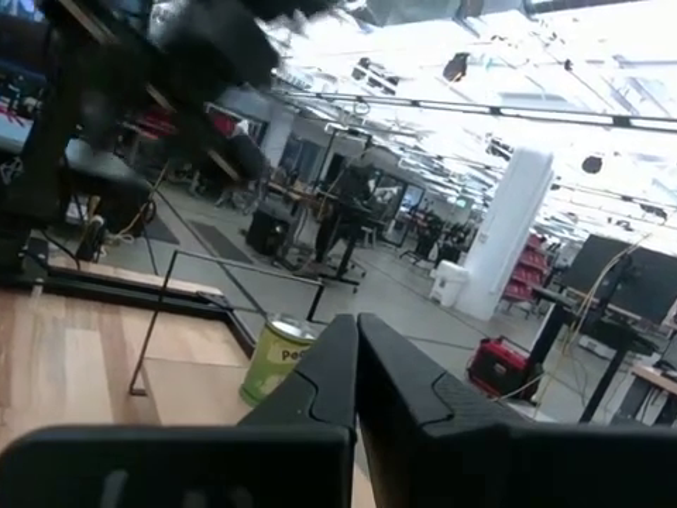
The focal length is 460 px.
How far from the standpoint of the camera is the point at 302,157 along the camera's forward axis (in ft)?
18.392

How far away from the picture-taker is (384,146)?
5633mm

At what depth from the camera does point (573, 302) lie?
125.28 inches

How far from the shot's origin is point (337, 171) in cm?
561.2

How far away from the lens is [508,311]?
214.28 inches

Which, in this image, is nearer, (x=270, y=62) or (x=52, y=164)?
(x=270, y=62)

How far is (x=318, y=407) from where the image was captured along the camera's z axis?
0.063m

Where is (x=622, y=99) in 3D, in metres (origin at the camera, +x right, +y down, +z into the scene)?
(2.658, -1.450, 4.426)

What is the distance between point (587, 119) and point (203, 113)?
5.338 metres

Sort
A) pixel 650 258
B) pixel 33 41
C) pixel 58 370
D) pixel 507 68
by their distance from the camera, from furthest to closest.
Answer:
pixel 507 68 → pixel 650 258 → pixel 33 41 → pixel 58 370

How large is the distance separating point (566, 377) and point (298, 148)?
3.753 meters

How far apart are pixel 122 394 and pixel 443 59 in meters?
5.298

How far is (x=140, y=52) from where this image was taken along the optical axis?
0.299m

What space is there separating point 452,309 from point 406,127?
223.6 cm

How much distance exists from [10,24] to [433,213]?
16.251 feet

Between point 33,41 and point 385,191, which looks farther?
point 385,191

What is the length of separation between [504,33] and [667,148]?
80.55 inches

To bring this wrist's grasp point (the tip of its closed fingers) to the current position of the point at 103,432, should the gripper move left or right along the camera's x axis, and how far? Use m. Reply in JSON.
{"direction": "left", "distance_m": 0.022}

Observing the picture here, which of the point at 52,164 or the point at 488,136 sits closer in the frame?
the point at 52,164

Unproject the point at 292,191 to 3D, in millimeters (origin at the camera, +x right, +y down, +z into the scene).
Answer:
(-567, -764, 5557)

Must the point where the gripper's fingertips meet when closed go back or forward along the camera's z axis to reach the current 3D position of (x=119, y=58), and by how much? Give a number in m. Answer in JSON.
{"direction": "forward", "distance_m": 0.188}

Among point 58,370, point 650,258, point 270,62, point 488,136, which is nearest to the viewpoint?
point 270,62

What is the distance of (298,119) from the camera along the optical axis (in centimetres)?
558.9

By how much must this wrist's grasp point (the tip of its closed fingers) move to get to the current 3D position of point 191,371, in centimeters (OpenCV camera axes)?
(-17.9, 12.0, 42.0)

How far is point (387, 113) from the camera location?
18.378ft

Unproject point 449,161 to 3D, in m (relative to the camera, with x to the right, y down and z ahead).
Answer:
(1.319, -1.109, 5.576)

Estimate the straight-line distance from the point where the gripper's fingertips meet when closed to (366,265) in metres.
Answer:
5.556
